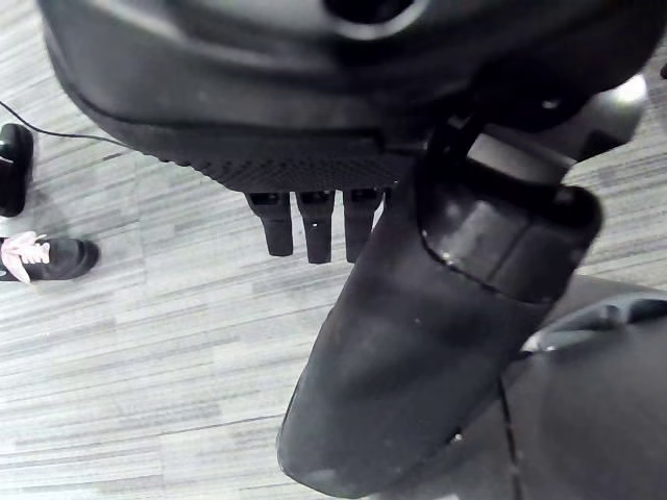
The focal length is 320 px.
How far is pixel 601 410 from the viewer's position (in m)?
0.11

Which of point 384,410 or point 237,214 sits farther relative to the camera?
point 237,214

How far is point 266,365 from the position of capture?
64.1cm

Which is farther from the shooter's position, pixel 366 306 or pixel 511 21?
pixel 366 306

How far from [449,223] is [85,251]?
924mm

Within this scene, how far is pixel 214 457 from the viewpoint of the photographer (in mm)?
629

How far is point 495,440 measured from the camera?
0.12m

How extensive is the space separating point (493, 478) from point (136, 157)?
92.5 centimetres

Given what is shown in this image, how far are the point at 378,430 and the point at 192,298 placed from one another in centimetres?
69.3

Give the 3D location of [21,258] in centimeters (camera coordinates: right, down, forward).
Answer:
(-72.3, -1.3, 68.0)

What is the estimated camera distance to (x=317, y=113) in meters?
0.05

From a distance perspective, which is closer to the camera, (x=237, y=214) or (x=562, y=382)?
(x=562, y=382)

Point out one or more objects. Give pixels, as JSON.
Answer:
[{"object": "grey plank floor", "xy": [124, 343]}]

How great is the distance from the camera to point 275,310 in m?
0.65

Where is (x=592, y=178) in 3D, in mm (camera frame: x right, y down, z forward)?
(466, -166, 605)

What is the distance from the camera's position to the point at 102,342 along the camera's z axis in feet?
2.31

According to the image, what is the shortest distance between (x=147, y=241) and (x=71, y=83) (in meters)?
0.80

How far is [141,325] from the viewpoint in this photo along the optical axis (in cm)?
69.6
